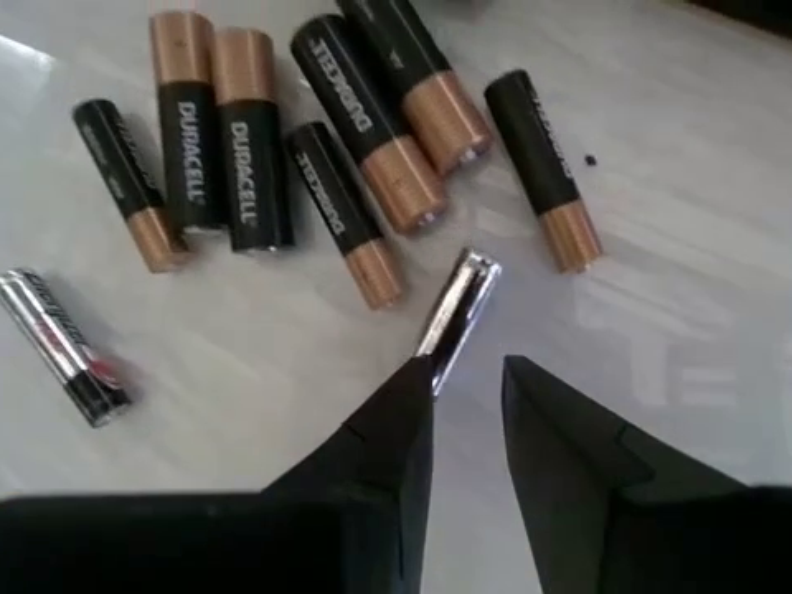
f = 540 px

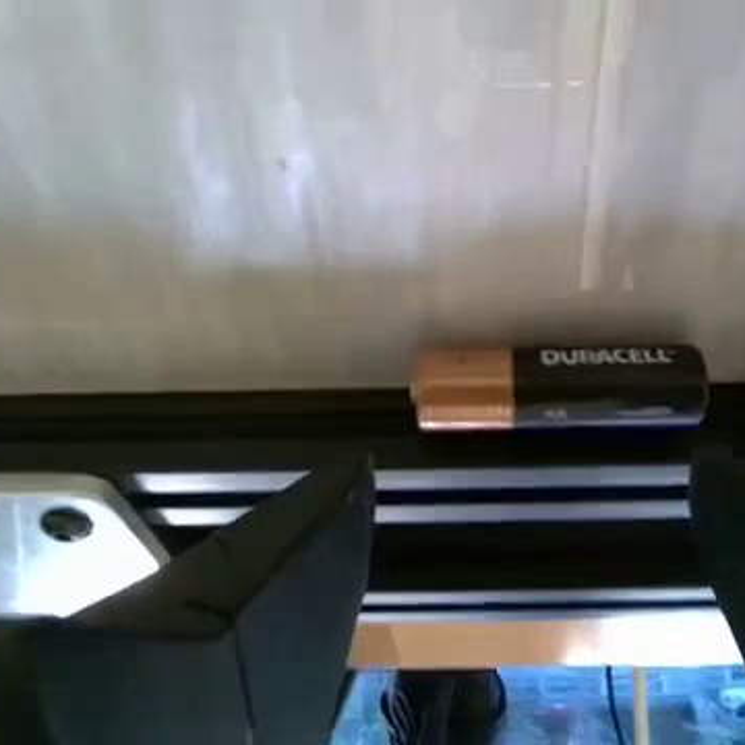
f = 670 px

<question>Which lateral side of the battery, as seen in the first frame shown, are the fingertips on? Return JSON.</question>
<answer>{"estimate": "right"}</answer>
